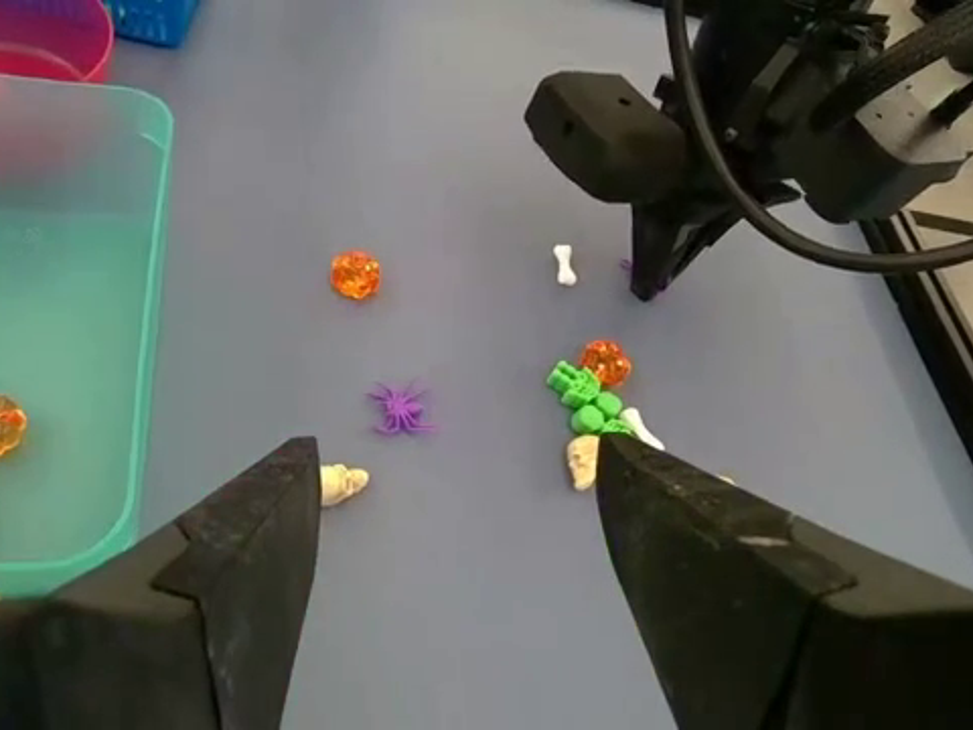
viewer distance to the small white trinket @ (343, 479): 251 mm
tool tip to the purple spider @ (402, 408): 173 mm
the small white trinket @ (343, 479) left-right relation to gripper: left
